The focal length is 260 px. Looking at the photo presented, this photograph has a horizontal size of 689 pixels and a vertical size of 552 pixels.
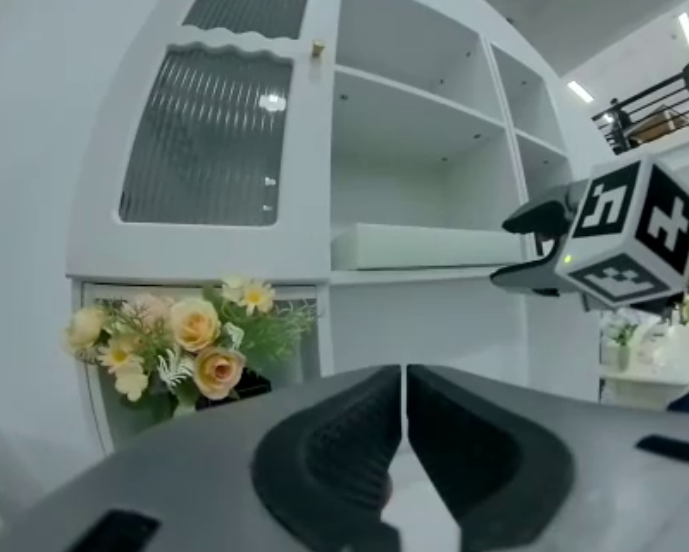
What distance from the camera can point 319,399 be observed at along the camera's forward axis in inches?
3.32

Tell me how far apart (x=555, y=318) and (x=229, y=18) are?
1.037 m

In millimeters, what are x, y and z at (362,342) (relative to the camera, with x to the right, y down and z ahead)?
(38, 148, 580)

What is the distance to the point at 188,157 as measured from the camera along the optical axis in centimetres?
27.0

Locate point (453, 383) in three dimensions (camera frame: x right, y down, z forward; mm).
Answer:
(38, 40, 87)

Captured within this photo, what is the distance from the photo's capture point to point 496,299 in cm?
70.0

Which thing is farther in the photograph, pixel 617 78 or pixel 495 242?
pixel 617 78

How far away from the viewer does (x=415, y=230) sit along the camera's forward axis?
0.342 meters

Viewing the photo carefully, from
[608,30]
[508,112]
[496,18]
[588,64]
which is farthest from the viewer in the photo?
[588,64]

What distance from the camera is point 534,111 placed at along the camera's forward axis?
0.578 m

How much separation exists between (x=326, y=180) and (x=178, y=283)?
0.200 m

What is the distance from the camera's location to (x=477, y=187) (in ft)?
1.755

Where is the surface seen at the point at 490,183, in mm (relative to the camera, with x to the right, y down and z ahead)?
(325, -204, 498)

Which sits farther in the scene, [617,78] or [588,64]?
[588,64]

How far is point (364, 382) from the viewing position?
3.79 inches

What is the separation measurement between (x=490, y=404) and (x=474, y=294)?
26.89 inches

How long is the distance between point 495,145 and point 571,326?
0.569 m

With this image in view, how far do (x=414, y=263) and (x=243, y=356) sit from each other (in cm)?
23.0

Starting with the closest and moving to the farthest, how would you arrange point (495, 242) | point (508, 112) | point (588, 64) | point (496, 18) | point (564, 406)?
1. point (564, 406)
2. point (495, 242)
3. point (508, 112)
4. point (496, 18)
5. point (588, 64)

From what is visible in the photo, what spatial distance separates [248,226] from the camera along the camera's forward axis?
0.280 meters

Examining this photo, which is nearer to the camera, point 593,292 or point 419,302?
point 593,292

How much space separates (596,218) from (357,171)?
0.536 metres

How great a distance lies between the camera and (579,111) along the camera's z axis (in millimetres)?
1093
